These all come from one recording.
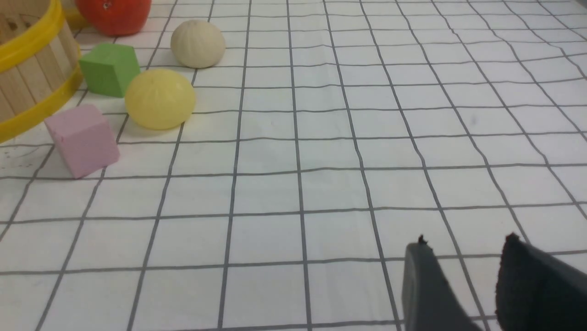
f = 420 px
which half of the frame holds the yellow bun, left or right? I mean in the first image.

Left

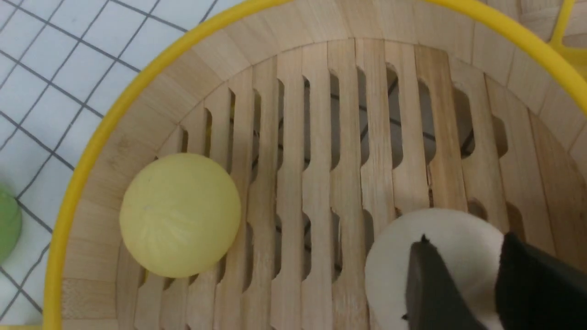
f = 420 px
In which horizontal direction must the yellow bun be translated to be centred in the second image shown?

Right

